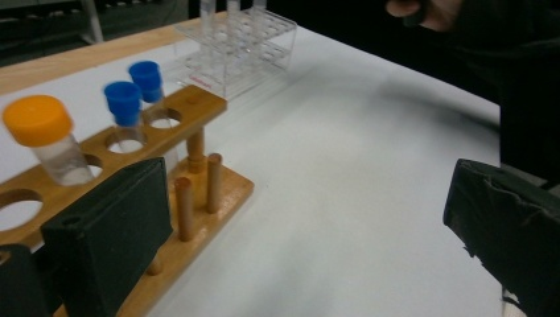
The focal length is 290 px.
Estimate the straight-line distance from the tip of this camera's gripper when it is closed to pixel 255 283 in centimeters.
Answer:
12.5

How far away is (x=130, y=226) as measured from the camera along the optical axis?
0.225ft

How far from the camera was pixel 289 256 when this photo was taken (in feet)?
0.733

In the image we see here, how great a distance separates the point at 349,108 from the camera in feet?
1.315

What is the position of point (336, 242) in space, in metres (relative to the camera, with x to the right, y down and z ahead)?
(0.047, 0.070, 0.241)

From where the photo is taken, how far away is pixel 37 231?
4.71 inches

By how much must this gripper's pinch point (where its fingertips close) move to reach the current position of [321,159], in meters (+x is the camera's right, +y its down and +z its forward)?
(0.036, -0.007, 0.201)

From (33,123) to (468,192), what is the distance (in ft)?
0.493

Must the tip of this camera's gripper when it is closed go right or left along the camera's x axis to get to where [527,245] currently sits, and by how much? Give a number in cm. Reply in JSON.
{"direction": "right", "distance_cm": 4.5}

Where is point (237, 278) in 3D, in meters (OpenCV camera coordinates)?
(-0.031, 0.085, 0.205)

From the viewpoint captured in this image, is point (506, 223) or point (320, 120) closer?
point (506, 223)

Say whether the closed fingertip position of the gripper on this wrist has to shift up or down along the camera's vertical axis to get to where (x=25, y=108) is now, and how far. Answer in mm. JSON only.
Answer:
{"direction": "up", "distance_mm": 27}

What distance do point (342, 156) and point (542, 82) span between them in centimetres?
25.5

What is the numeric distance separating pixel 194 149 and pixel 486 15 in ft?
1.130

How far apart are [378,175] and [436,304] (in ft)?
0.440

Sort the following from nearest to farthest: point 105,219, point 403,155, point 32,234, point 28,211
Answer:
1. point 105,219
2. point 32,234
3. point 28,211
4. point 403,155

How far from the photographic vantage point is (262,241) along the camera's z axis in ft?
0.754

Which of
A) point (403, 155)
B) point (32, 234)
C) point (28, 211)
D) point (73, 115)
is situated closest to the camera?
point (32, 234)

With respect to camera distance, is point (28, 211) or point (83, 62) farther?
point (83, 62)

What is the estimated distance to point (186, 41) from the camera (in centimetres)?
47.3

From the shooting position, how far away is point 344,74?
48.1 cm

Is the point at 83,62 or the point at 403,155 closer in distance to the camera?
the point at 403,155

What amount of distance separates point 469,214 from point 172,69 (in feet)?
1.329

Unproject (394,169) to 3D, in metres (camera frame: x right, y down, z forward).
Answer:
(0.128, 0.012, 0.322)

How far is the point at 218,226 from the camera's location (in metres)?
0.221

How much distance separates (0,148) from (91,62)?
0.209 metres

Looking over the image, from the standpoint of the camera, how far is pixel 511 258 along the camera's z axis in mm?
67
